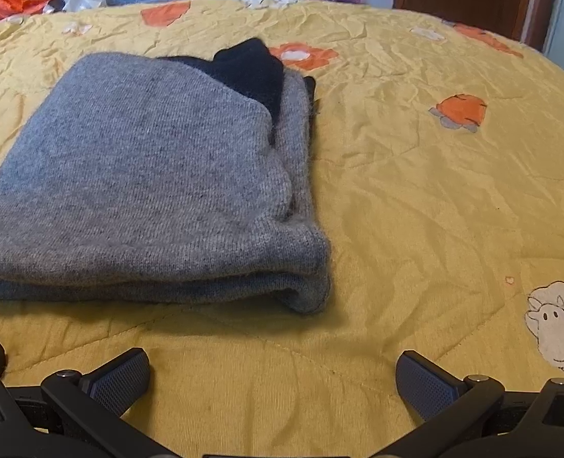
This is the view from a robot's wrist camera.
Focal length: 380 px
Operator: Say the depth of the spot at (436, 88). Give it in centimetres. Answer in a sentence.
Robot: The spot at (436, 88) lies at roughly 35.7 centimetres from the camera.
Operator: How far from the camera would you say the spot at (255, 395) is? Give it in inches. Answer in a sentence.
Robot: The distance between the lens and the spot at (255, 395) is 5.3 inches.
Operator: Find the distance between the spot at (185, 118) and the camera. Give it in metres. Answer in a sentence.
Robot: The spot at (185, 118) lies at roughly 0.218 metres from the camera.
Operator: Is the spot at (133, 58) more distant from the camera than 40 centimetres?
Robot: Nope
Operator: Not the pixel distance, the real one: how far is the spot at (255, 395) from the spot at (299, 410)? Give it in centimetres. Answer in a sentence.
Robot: Measured in 3D, the distance from the spot at (255, 395) to the spot at (299, 410) is 1.8 centimetres.
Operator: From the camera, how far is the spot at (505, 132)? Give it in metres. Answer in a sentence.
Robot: Measured from the camera, the spot at (505, 132) is 0.301 metres away.
